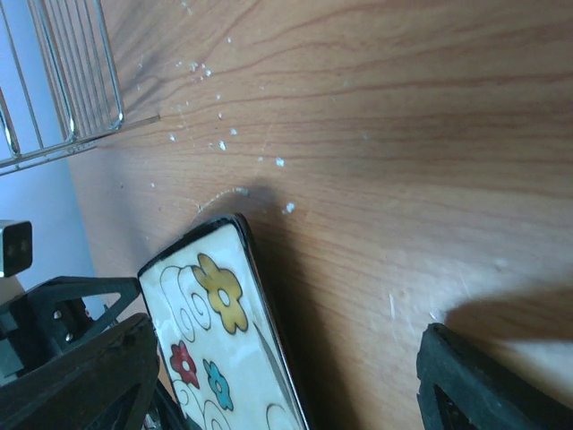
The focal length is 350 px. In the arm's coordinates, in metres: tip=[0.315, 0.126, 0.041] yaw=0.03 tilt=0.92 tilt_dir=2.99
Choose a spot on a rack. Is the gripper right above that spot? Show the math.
Rack: at (70, 26)
Where the gripper would land: (369, 292)
Gap right in the image: about -0.406 m
Gap up in the image: about 0.131 m
Image right, in the arm's axes = (cos(yaw), sin(yaw)) = (cos(0.03), sin(0.03)) = (1.000, 0.030)
Image up, in the arm's axes = (-sin(yaw), cos(yaw)) = (-0.030, 1.000)
Move = gap right * image right + gap up * image up = -0.406 * (1.000, 0.030) + 0.131 * (-0.030, 1.000) = (-0.410, 0.119) m
Goal = tip + move = (0.315, 0.126) + (-0.410, 0.119) = (-0.095, 0.245) m
Length of the move = sqrt((-0.410)^2 + 0.119^2) = 0.427 m
Lined up (within 0.02 m)? 0.427 >= 0.02, so no
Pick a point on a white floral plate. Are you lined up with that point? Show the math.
White floral plate: at (208, 306)
Where the gripper would land: (369, 292)
Gap right in the image: about -0.092 m
Gap up in the image: about -0.047 m
Image right, in the arm's axes = (cos(yaw), sin(yaw)) = (cos(0.03), sin(0.03)) = (1.000, 0.030)
Image up, in the arm's axes = (-sin(yaw), cos(yaw)) = (-0.030, 1.000)
Move = gap right * image right + gap up * image up = -0.092 * (1.000, 0.030) + (-0.047) * (-0.030, 1.000) = (-0.091, -0.050) m
Goal = tip + move = (0.315, 0.126) + (-0.091, -0.050) = (0.224, 0.076) m
Length of the move = sqrt((-0.091)^2 + (-0.050)^2) = 0.104 m
Lined up (within 0.02 m)? 0.104 >= 0.02, so no
